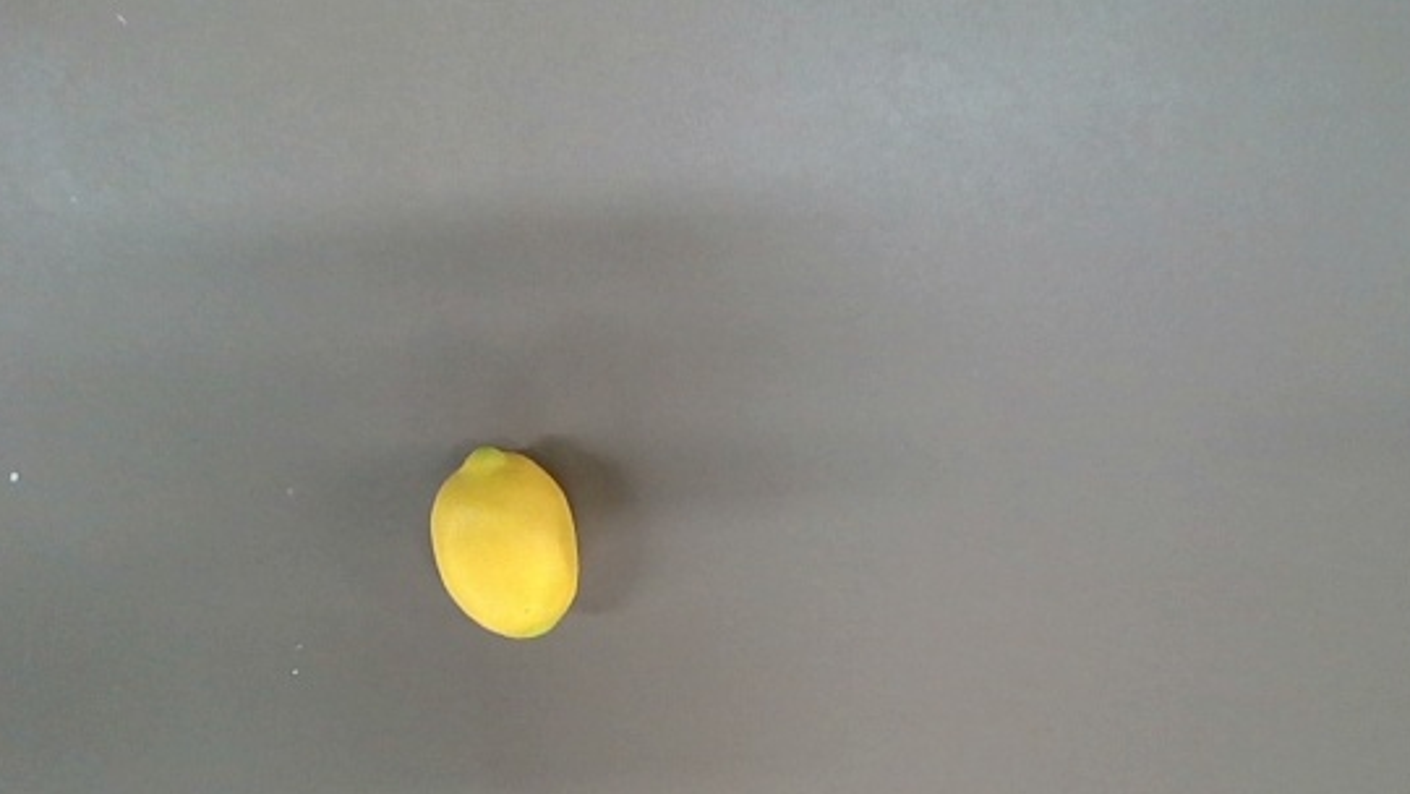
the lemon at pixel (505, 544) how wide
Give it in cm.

I'd say 6.3cm.

